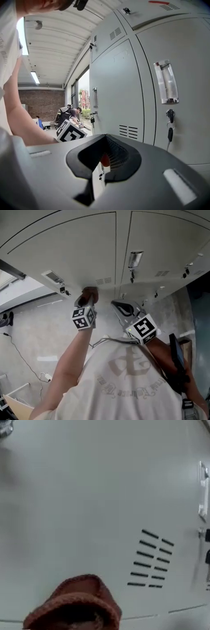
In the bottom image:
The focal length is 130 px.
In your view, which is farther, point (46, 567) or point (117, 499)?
point (117, 499)

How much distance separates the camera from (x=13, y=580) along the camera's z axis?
0.070 m

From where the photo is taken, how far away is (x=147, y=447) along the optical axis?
148 millimetres

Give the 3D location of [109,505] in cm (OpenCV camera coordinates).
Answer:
(0.4, -1.7, 11.6)

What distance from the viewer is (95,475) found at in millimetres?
109

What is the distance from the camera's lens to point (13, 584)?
0.231 ft

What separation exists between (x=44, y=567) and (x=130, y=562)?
82 millimetres

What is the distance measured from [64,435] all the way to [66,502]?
2.09 inches

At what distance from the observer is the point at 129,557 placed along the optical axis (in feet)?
0.424

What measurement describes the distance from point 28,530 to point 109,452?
94mm

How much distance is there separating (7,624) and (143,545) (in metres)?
0.144

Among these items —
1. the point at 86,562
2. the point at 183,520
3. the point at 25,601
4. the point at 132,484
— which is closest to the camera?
the point at 25,601

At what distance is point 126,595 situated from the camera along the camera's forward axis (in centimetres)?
13.0

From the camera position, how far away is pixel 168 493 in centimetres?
16.7

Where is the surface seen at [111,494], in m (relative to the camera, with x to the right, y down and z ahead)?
(0.006, -0.026, 0.117)

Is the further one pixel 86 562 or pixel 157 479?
pixel 157 479

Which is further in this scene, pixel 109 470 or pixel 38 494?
pixel 109 470

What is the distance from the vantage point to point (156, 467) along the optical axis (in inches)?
6.08

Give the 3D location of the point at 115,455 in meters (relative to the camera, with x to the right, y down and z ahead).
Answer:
(0.011, -0.062, 0.122)

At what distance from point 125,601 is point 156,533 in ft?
0.263

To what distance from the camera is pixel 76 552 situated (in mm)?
98

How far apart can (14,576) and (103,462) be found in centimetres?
11.3

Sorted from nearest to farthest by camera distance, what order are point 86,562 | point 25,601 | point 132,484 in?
point 25,601 → point 86,562 → point 132,484
